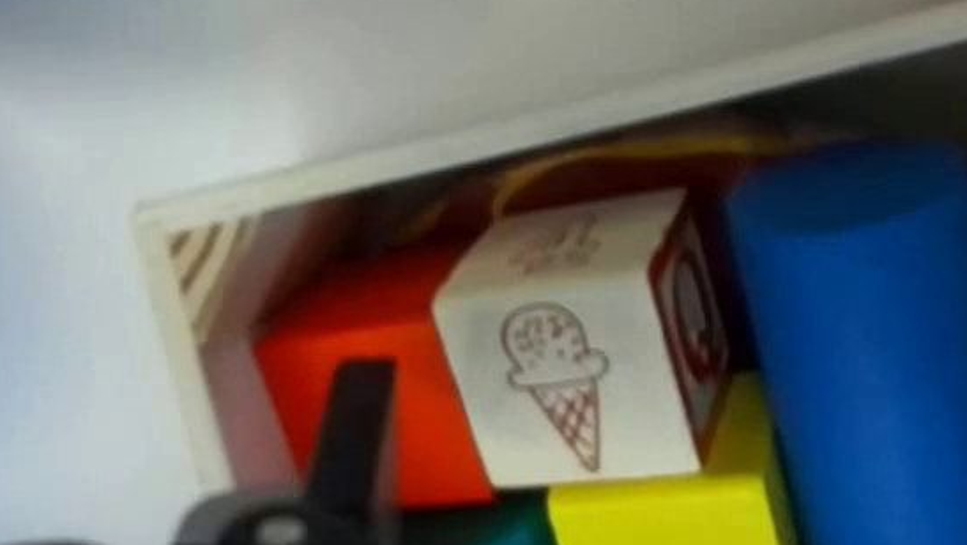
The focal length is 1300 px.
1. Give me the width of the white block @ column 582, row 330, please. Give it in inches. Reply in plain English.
About 1.5 inches across.
